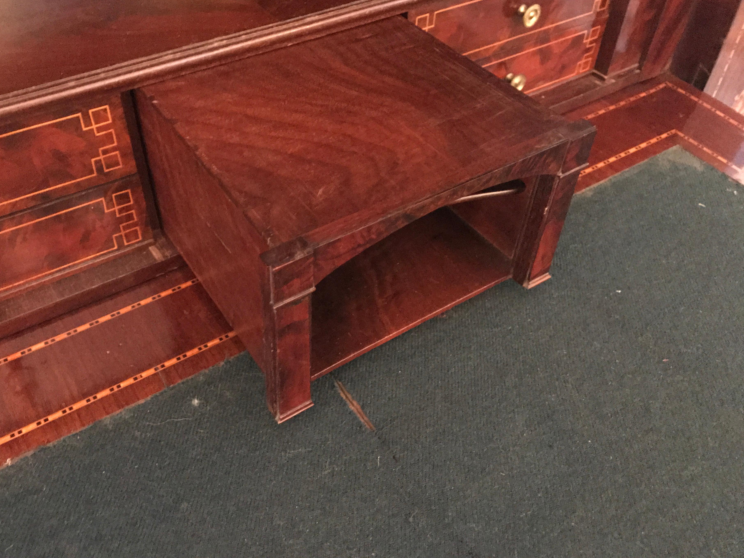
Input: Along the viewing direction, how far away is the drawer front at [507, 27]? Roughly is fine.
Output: 31 in.
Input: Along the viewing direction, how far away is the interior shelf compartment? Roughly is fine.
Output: 27 in.
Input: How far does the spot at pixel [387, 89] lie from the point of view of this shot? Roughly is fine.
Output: 25 in.
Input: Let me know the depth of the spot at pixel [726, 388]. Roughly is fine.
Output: 26 in.
